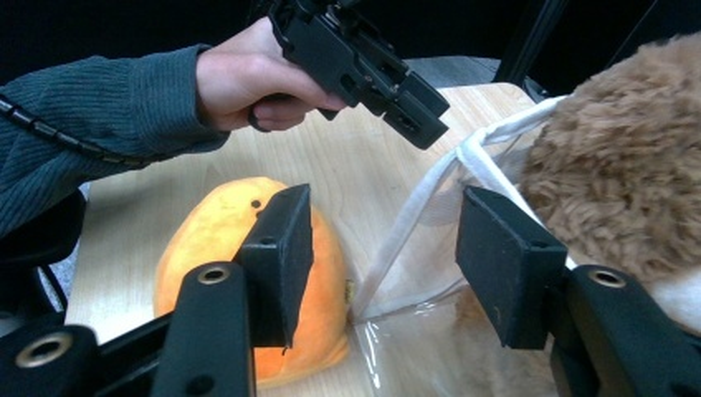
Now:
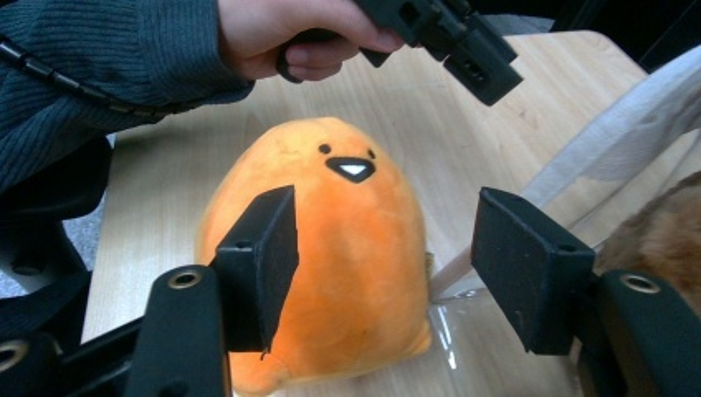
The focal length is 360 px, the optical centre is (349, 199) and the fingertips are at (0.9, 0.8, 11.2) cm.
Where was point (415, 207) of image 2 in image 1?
[332, 245]
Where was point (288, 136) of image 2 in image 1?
[228, 194]
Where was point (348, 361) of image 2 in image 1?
[274, 369]
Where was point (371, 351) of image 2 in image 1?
[293, 360]
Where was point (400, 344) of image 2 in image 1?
[319, 355]
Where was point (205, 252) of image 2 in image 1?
[162, 288]
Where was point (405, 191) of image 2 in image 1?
[323, 232]
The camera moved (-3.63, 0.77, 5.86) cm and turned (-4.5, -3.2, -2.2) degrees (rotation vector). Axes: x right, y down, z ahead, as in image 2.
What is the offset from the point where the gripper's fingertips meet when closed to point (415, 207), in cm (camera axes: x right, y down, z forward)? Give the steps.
In image 1: (332, 245)
Lens distortion: small
Without the rotation = (332, 245) rotated by (4.5, 3.2, 2.2) degrees = (351, 216)
Disparity in x = 351 - 415 = -64 px
Pixels from centre = 351 - 349 = 2 px
Depth = (focal length * move right - pixels from centre * move ahead) / disparity = (360 * (-3.63) - 2 * 5.86) / (-64) = (-1306.8 - 11.72) / (-64) = -1318.52 / (-64) = 20.6 cm
Right of the camera = (x - centre x) * depth / focal length = (415 - 349) * 20.6 / 360 = 3.8 cm
Down from the camera = (y - centre y) * depth / focal length = (207 - 199) * 20.6 / 360 = 0.5 cm
From the fingertips = (right, down, depth) - fingertips = (3.8, 0.5, 20.6) - (0.9, 0.8, 11.2) = (2.9, -0.3, 9.4) cm
If I closed now, would that point be between the fingertips? no
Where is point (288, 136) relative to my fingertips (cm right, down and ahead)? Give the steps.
In image 1: (228, 194)
Lens distortion: small
Without the rotation = (228, 194) rotated by (4.5, 3.2, 2.2) degrees = (250, 162)
Disparity in x = 250 - 288 = -38 px
Pixels from centre = 250 - 349 = -99 px
Depth = (focal length * move right - pixels from centre * move ahead) / disparity = (360 * (-3.63) - (-99) * 5.86) / (-38) = (-1306.8 - (-580.14)) / (-38) = -726.66 / (-38) = 19.1 cm
Right of the camera = (x - centre x) * depth / focal length = (288 - 349) * 19.1 / 360 = -3.2 cm
Down from the camera = (y - centre y) * depth / focal length = (136 - 199) * 19.1 / 360 = -3.3 cm
From the fingertips = (right, down, depth) - fingertips = (-3.2, -3.3, 19.1) - (0.9, 0.8, 11.2) = (-4.1, -4.1, 7.9) cm
If I closed now, would that point be between the fingertips? no
